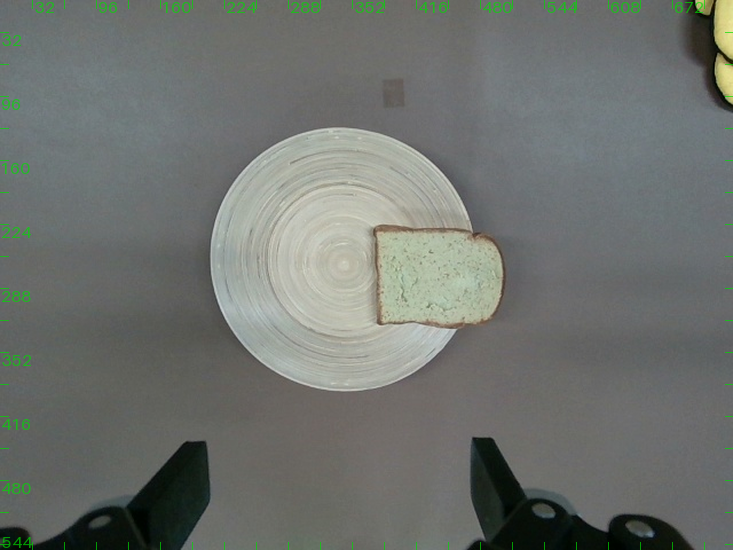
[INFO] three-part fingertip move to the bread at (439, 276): 8.6 cm right, 3.7 cm up and 32.9 cm forward
